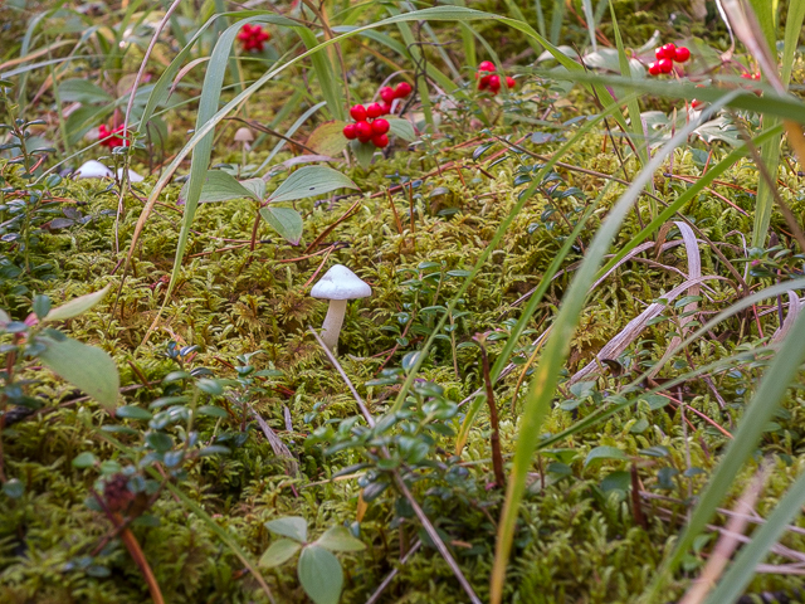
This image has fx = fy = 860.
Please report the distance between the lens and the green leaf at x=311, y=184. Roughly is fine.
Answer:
501 mm
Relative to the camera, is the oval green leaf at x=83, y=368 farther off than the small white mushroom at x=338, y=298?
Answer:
no
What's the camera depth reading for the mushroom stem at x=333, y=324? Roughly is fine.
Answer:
478 mm
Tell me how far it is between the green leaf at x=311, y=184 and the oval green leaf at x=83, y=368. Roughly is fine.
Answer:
199 mm
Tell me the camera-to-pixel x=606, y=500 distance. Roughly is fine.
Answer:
357 mm
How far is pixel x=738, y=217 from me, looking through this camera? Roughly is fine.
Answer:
512 mm
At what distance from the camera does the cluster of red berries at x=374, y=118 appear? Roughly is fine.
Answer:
588 mm
